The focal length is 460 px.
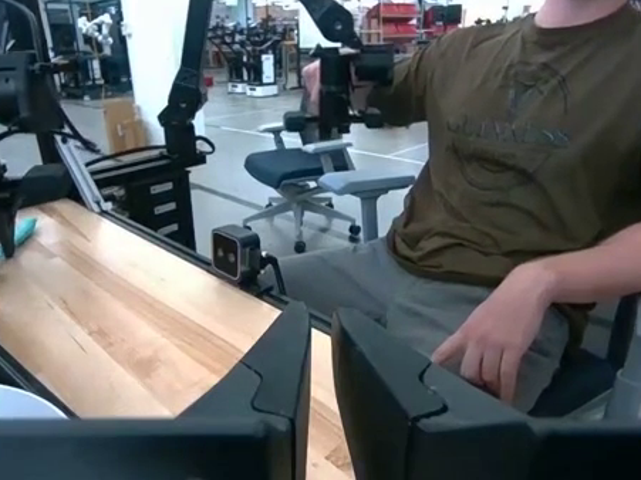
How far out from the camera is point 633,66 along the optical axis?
0.52 m

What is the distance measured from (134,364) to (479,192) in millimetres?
469

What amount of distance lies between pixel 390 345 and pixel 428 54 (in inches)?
26.28

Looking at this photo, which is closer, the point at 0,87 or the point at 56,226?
the point at 0,87

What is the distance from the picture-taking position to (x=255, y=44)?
14.075ft

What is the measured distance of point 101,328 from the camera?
0.40 meters

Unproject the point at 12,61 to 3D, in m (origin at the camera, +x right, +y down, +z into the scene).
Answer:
(-0.286, -0.166, 0.399)

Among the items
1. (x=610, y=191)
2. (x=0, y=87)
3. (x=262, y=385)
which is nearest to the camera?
(x=262, y=385)

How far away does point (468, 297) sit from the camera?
619mm

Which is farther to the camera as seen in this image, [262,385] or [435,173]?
[435,173]

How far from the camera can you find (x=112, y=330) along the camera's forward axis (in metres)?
0.40

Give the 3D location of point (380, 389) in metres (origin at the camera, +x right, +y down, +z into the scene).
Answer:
(0.009, 0.023, 0.071)

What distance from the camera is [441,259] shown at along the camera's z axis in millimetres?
645

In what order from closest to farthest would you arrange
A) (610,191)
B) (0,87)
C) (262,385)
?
(262,385), (0,87), (610,191)

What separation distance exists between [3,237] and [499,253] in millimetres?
597

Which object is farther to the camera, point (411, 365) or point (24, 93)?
point (24, 93)

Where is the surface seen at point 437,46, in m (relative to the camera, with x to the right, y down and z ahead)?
(0.163, -0.275, 0.668)

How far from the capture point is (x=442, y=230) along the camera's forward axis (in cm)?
64.8

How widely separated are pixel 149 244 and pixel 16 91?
0.749ft

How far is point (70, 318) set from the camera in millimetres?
414

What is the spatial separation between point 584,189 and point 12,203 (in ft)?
2.11

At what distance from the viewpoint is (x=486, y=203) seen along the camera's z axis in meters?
0.61

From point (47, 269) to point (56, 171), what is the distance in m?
0.11
